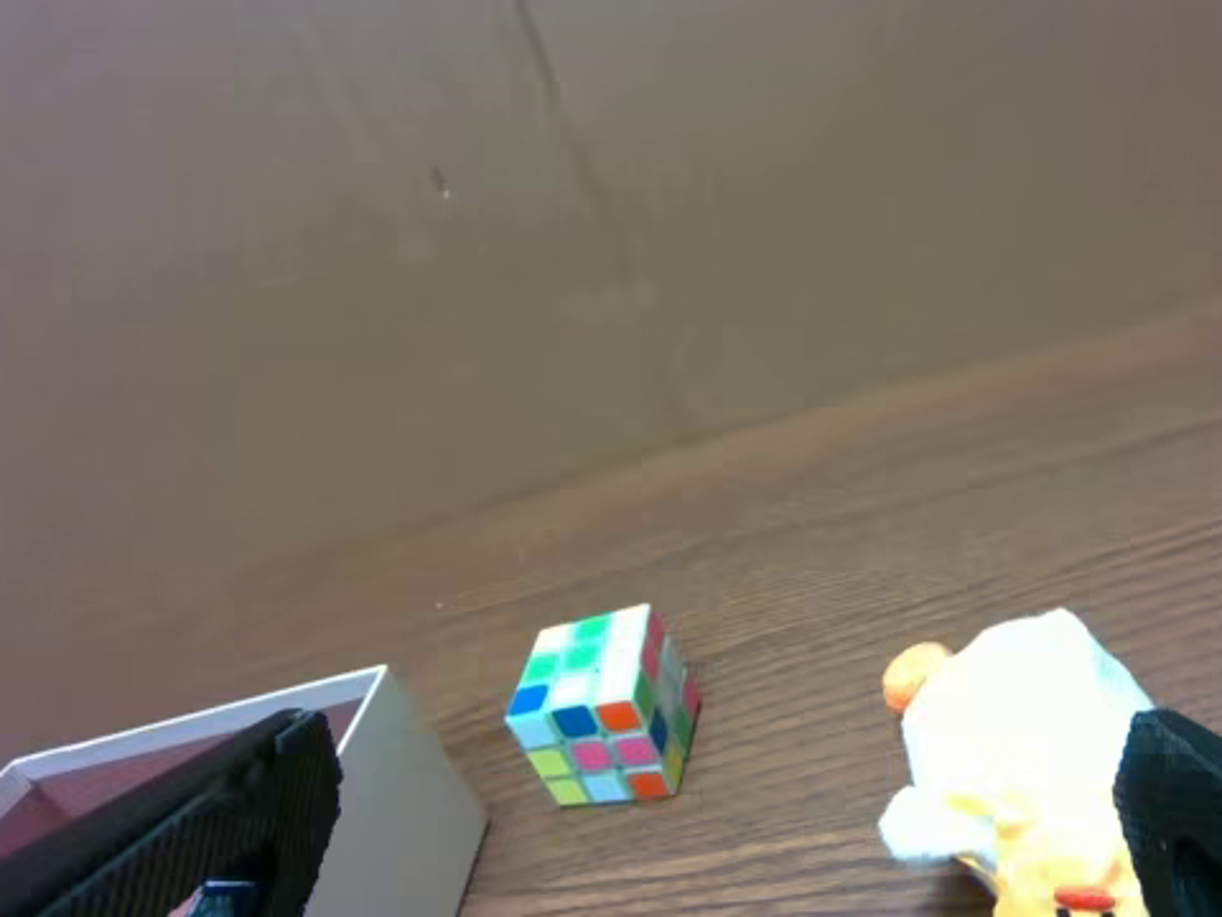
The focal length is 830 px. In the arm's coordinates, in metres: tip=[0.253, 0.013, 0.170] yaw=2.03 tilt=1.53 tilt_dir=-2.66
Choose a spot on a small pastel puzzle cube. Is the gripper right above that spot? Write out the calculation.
Small pastel puzzle cube: at (602, 706)
Where the gripper would land: below the picture
Error right in the picture ≈ -0.096 m
Error up in the picture ≈ 0.174 m
Picture right, in the arm's axes = (cos(yaw), sin(yaw)) = (cos(2.03), sin(2.03)) = (-0.443, 0.896)
Picture up, in the arm's axes = (-sin(yaw), cos(yaw)) = (-0.896, -0.443)
Move = error right · picture right + error up · picture up = -0.096 · (-0.443, 0.896) + 0.174 · (-0.896, -0.443) = (-0.113, -0.163) m
Target = tip + move = (0.253, 0.013) + (-0.113, -0.163) = (0.140, -0.150) m
Distance to move = √((-0.113)² + (-0.163)²) = 0.198 m
Lined up (within 0.02 m)? 0.198 ≥ 0.02, so no
